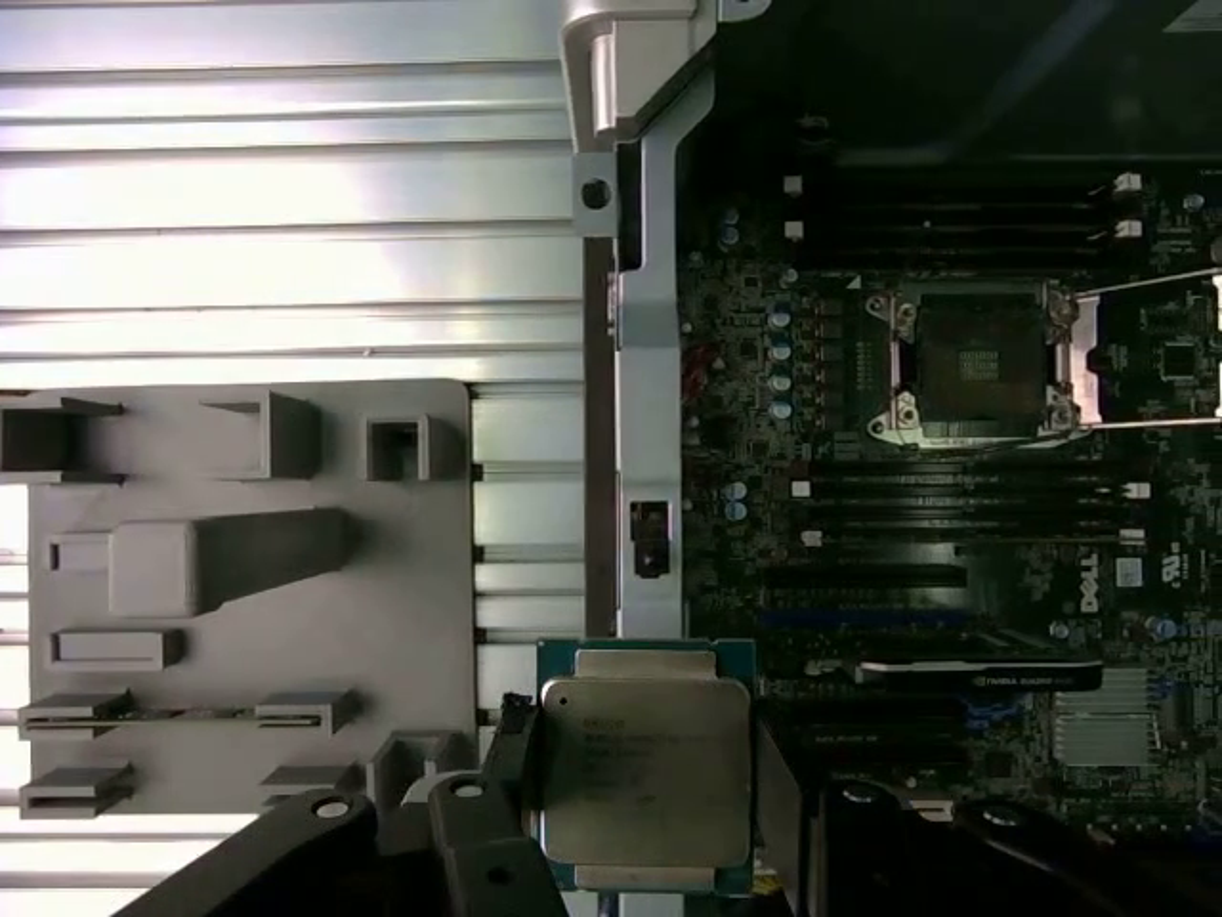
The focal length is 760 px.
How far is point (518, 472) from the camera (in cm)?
36.6
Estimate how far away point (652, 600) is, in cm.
19.7
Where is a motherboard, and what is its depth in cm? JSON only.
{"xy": [951, 434], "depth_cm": 34.3}
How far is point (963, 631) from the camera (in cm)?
31.0
